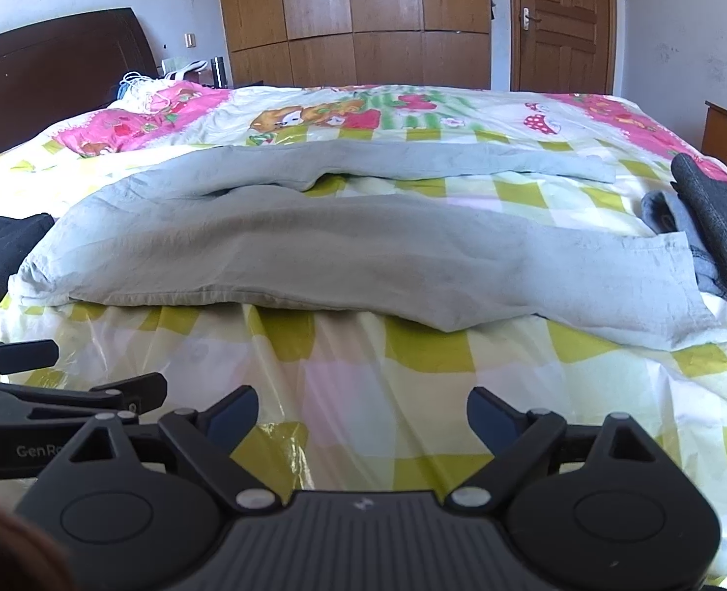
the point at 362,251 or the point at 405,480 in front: The point at 405,480.
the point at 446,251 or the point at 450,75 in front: The point at 446,251.
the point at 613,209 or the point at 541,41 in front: The point at 613,209.
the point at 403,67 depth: 196.5 cm.
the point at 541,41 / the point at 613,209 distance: 276.2 cm.
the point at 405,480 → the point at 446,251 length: 19.2 cm.
